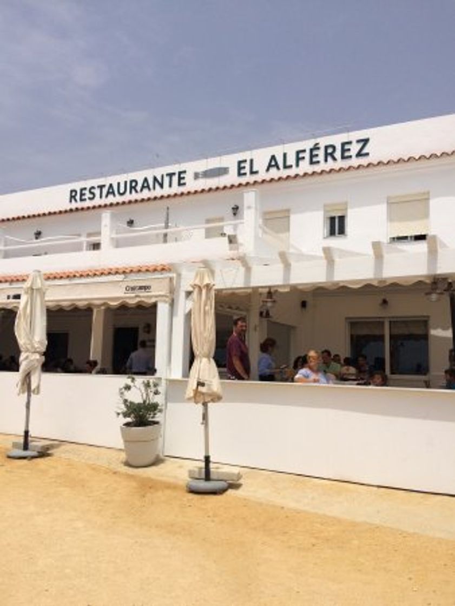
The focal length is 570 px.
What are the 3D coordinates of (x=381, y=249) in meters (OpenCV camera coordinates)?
(2.38, -0.83, 8.79)

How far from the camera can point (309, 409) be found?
363 inches

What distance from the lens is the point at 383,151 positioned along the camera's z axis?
1656cm

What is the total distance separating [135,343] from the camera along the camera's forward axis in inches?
758

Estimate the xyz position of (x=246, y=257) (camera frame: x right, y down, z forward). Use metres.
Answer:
(0.35, -0.80, 10.09)

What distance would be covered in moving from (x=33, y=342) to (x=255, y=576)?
23.7ft

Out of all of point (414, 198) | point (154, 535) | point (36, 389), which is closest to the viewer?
point (154, 535)

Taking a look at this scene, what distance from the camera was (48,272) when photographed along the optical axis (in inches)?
620

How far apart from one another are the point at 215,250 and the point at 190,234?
451 centimetres

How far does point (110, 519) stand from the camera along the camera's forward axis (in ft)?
23.4

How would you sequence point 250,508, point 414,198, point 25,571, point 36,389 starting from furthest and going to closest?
point 414,198 > point 36,389 > point 250,508 > point 25,571

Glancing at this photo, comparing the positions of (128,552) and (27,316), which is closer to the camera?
(128,552)

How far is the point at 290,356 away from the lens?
16.0m

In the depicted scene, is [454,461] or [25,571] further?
[454,461]

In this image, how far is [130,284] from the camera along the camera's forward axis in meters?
11.5

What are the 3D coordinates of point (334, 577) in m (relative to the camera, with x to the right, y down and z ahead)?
(1.01, 2.58, 5.34)

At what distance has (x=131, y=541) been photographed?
625cm

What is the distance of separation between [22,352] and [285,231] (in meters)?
8.83

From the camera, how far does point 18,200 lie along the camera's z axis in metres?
23.5

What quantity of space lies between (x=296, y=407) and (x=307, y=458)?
0.82 m

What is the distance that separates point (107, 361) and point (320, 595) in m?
14.8

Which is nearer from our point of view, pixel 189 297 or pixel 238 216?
pixel 189 297

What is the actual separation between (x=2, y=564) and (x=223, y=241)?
9.93 meters
